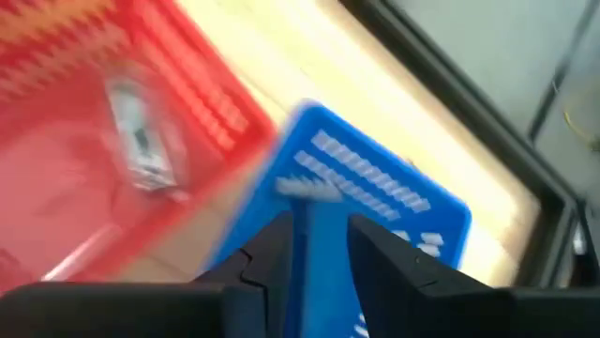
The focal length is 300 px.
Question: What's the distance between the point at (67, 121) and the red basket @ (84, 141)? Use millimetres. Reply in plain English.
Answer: The distance from the point at (67, 121) to the red basket @ (84, 141) is 13 mm.

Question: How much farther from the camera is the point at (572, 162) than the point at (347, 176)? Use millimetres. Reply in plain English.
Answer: In this image, the point at (572, 162) is behind the point at (347, 176) by roughly 1322 mm.

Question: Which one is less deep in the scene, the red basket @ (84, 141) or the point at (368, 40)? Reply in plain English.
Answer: In this photo, of the red basket @ (84, 141) and the point at (368, 40), the one closer to the camera is the red basket @ (84, 141).

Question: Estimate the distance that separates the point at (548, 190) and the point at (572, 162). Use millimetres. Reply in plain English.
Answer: The estimated distance from the point at (572, 162) to the point at (548, 190) is 1698 mm.

